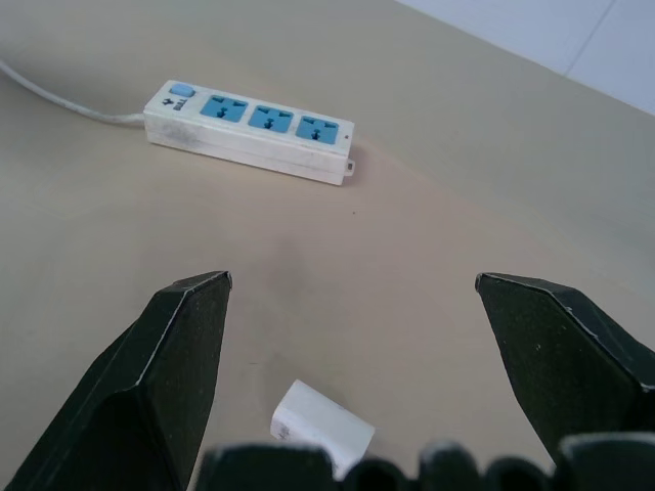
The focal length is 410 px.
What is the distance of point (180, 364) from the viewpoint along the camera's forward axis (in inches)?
2.75

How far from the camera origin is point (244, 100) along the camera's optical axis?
339 millimetres

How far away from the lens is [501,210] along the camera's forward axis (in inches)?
14.16

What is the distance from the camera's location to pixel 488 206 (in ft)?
1.183

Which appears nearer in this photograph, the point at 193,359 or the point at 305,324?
the point at 193,359

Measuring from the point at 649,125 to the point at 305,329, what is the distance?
1.897 feet

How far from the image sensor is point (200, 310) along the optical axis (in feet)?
0.264

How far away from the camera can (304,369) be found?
0.234m

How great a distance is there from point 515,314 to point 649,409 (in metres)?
0.031

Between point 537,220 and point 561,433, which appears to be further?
point 537,220

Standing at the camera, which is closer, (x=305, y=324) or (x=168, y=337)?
(x=168, y=337)

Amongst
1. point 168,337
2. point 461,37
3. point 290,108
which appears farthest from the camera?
point 461,37

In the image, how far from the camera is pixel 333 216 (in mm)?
320

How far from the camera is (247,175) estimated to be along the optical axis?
331 millimetres

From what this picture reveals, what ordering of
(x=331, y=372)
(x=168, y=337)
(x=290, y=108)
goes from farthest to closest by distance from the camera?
(x=290, y=108) → (x=331, y=372) → (x=168, y=337)

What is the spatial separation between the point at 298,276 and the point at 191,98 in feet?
0.572

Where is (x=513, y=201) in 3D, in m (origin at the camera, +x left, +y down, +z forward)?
(-0.177, -0.041, 0.372)

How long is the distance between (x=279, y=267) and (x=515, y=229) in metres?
0.207

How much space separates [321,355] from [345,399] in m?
0.029

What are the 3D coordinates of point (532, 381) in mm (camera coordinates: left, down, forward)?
(-41, 27, 78)

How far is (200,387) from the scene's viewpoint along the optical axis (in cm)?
7.9

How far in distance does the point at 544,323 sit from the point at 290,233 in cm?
24.0

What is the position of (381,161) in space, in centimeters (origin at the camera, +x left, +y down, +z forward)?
(-5.4, -7.7, 37.0)
